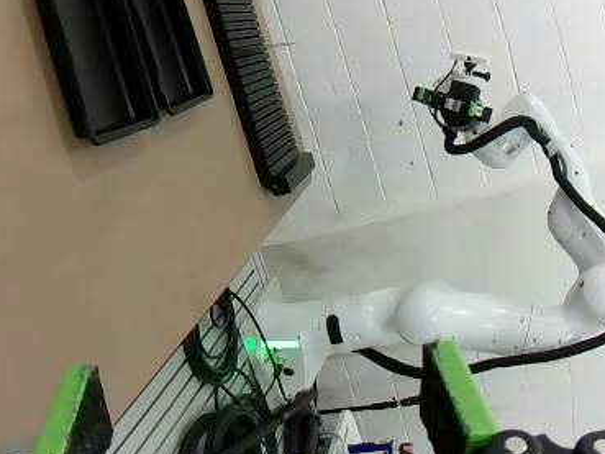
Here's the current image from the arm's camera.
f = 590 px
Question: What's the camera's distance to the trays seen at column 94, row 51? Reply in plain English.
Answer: From the viewpoint of this photo, the trays seen at column 94, row 51 is 23.5 in away.

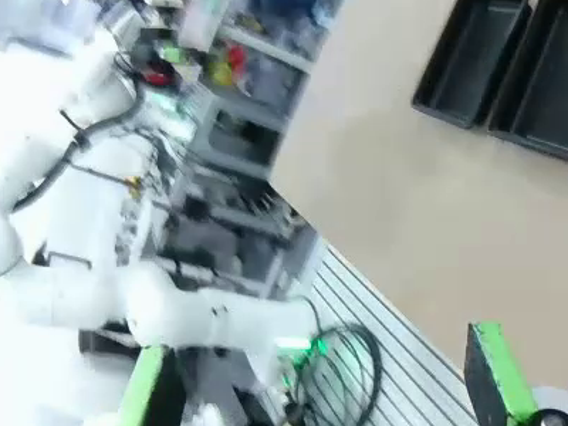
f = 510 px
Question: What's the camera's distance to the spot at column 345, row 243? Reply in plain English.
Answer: From the viewpoint of this photo, the spot at column 345, row 243 is 31.8 in away.

